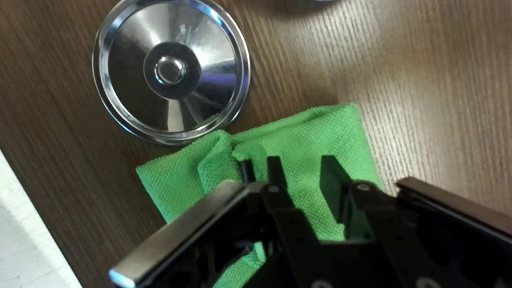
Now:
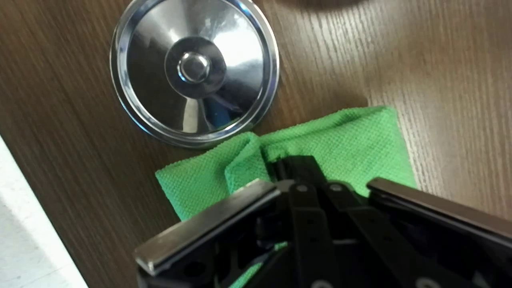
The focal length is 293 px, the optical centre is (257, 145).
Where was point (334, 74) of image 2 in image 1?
[302, 75]
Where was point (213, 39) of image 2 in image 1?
[187, 44]
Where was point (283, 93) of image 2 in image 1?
[255, 93]
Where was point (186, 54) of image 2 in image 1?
[163, 58]
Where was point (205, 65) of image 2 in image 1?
[180, 67]
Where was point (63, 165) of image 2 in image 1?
[51, 162]
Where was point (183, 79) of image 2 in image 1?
[160, 81]
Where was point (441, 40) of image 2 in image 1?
[401, 43]
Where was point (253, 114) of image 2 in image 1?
[227, 113]
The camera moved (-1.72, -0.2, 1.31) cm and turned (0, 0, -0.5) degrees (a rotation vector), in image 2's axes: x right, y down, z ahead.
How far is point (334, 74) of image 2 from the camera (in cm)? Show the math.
Match in image 1: (302, 75)
Lens distortion: small
Corrected for the turn = (302, 75) rotated by (0, 0, 0.5) degrees = (303, 75)
Parallax in x = 303 - 334 = -31 px
Pixels from centre = 303 - 257 = 46 px
Depth = (focal length × move right - pixels from centre × move ahead) / parallax = (293 × (-1.72) - 46 × 1.31) / (-31) = (-503.96 - 60.26) / (-31) = -564.22 / (-31) = 18.2 cm
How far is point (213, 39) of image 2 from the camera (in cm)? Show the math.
Match in image 1: (187, 44)
Lens distortion: small
Corrected for the turn = (187, 44) rotated by (0, 0, 0.5) degrees = (188, 43)
Parallax in x = 188 - 213 = -25 px
Pixels from centre = 188 - 257 = -69 px
Depth = (focal length × move right - pixels from centre × move ahead) / parallax = (293 × (-1.72) - (-69) × 1.31) / (-25) = (-503.96 - (-90.39)) / (-25) = -413.57 / (-25) = 16.5 cm
